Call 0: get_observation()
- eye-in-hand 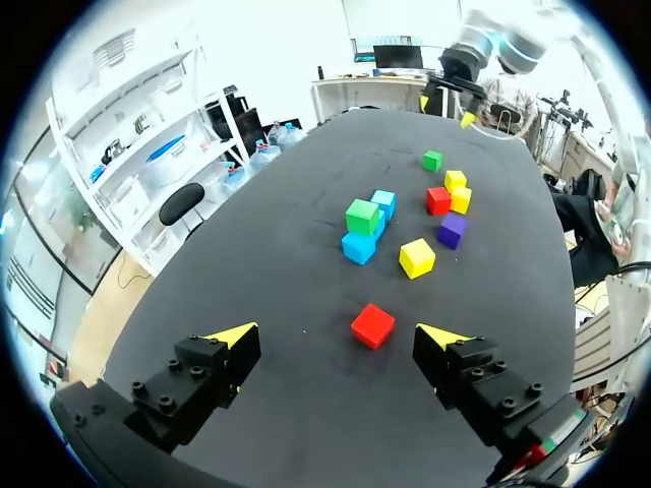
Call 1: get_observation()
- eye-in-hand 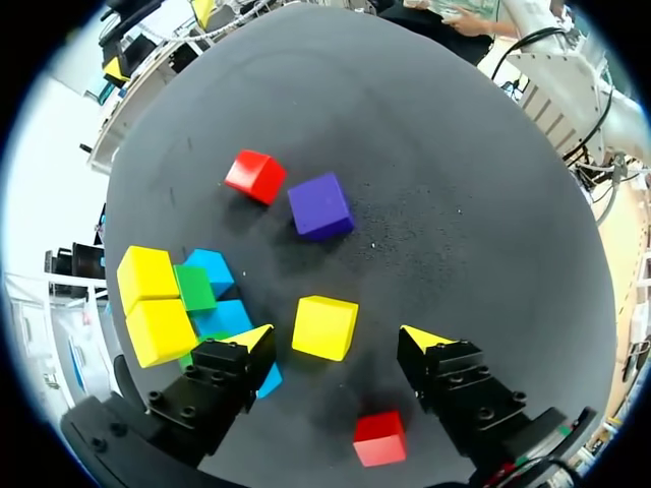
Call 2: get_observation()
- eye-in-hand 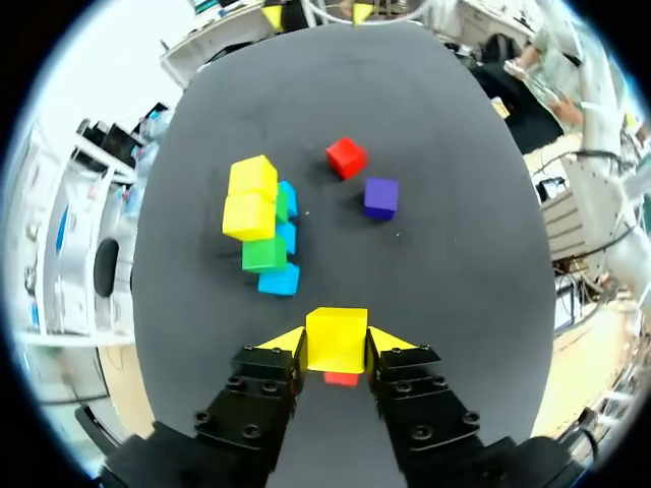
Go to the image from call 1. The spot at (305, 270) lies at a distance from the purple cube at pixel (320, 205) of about 51 mm.
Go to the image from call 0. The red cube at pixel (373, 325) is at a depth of 184 mm.
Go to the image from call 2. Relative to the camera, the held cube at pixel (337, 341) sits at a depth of 99 mm.
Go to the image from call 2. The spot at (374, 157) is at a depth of 238 mm.
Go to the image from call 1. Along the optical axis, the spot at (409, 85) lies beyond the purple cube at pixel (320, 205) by 33 mm.
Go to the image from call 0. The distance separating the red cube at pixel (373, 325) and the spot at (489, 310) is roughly 143 mm.
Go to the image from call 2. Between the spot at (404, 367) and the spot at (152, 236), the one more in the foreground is the spot at (404, 367).
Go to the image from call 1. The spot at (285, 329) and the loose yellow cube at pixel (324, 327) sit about 50 mm from each other.
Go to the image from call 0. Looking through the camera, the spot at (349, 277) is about 257 mm away.
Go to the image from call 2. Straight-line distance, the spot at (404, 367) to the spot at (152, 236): 406 mm.
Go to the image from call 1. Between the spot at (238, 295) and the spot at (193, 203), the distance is 113 mm.
